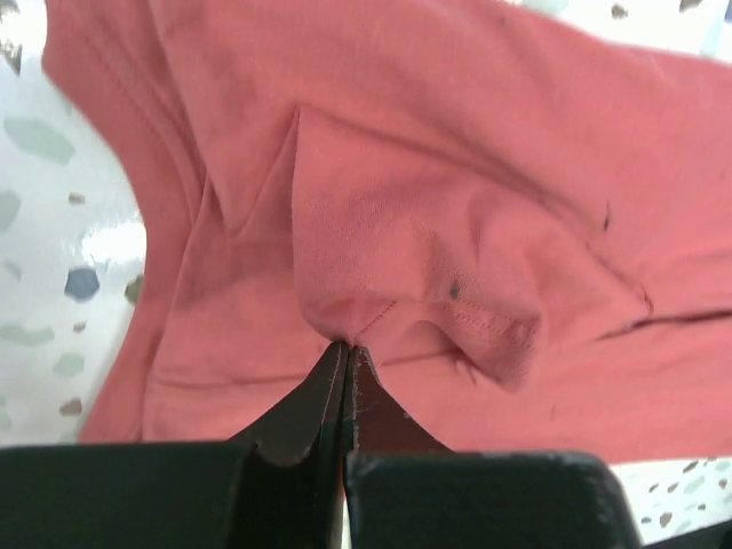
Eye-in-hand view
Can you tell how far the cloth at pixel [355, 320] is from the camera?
17.6 cm
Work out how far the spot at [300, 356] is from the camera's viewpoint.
20.5 cm
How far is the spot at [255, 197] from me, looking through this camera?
16.3 cm
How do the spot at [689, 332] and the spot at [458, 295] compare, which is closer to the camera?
The spot at [458, 295]
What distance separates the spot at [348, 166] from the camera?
16.3 cm
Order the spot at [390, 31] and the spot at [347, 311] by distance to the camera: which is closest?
The spot at [390, 31]
